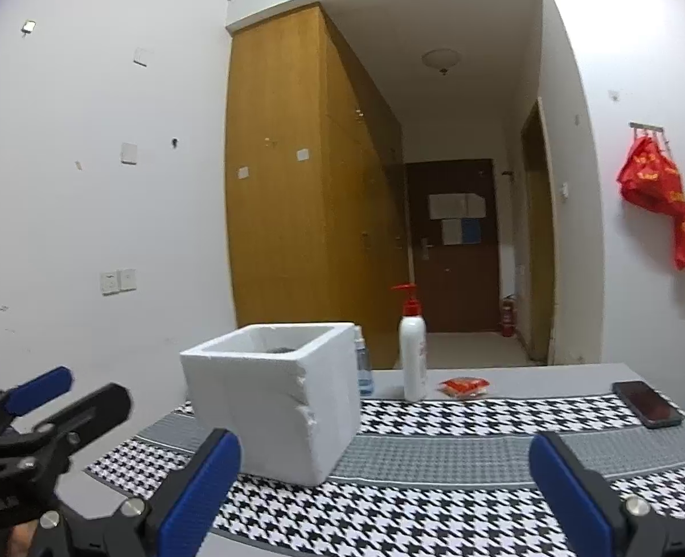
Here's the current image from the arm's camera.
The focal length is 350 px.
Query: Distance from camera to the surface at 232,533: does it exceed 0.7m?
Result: no
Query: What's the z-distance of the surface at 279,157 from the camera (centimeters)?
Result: 172.7cm
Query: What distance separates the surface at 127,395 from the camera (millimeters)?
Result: 132mm
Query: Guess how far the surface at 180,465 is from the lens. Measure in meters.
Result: 0.408m
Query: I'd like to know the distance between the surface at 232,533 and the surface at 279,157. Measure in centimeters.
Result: 171.5cm
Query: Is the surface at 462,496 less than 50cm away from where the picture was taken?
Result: yes
